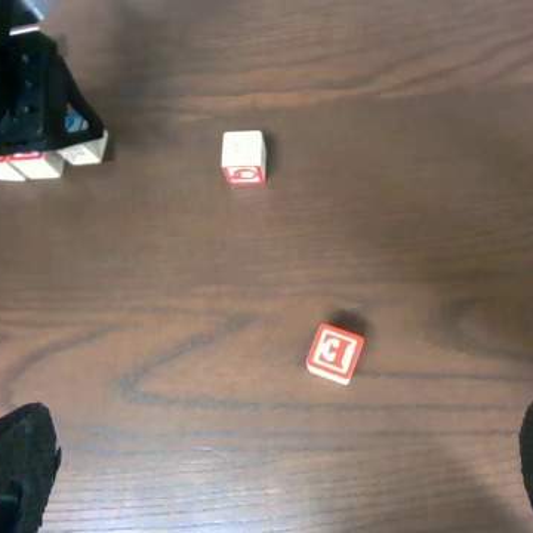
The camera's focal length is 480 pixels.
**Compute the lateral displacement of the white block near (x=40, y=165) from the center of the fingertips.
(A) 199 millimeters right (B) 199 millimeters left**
B

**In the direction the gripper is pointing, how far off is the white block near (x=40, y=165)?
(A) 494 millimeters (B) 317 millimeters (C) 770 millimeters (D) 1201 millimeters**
B

